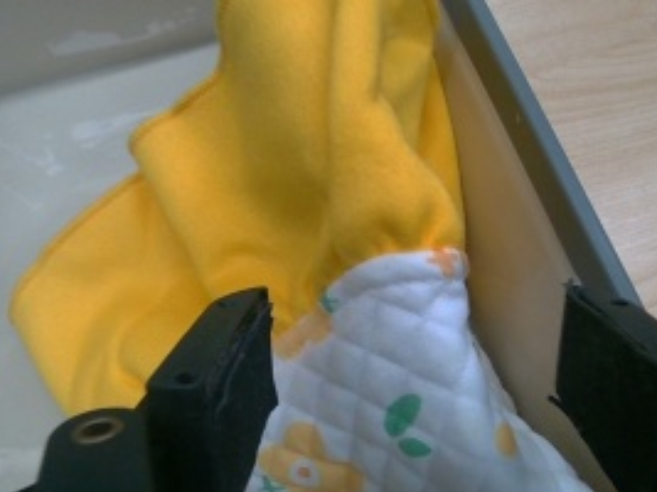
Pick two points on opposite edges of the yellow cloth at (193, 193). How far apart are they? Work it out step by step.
Physical size: about 14.2 cm
Edges: (24, 275), (437, 78)
Apparent size = sqrt((437 - 24)^2 + (275 - 78)^2) = 458 px
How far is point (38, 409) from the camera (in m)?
0.185
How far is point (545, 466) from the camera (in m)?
0.114
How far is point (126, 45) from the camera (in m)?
0.217
